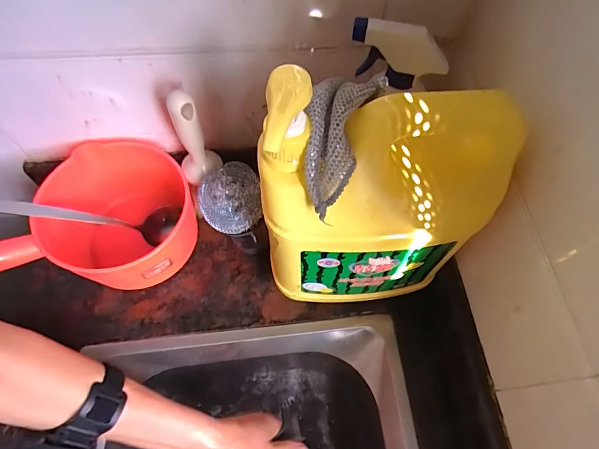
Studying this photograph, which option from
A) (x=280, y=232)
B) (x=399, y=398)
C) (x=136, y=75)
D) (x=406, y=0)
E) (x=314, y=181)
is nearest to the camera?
(x=314, y=181)

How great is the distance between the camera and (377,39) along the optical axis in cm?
34.5

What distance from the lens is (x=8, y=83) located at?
42.6cm

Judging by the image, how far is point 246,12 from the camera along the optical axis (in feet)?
1.224

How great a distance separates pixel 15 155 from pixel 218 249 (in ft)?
0.969

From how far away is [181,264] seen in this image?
1.673ft

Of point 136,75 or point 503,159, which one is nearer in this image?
point 503,159

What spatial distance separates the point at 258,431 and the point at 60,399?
0.219m

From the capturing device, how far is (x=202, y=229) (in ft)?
1.849

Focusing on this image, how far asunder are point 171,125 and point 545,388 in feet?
1.633

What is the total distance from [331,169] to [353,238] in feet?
0.233

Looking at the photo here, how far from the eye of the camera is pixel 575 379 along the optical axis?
284mm

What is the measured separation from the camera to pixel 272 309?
1.663ft

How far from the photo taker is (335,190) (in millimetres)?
275

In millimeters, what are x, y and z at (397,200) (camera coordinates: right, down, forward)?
(75, -19, 291)

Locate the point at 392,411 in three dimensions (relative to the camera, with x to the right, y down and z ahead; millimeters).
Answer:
(115, 228, 468)

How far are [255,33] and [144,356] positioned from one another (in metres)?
0.399

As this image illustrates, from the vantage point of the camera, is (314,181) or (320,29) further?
(320,29)

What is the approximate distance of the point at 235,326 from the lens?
0.501 meters

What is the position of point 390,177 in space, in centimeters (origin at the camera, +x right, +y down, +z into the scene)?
(6.7, -3.4, 28.1)

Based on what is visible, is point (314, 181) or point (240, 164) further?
point (240, 164)

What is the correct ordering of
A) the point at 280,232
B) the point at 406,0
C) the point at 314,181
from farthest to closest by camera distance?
the point at 406,0, the point at 280,232, the point at 314,181

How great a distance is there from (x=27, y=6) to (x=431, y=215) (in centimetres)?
38.1
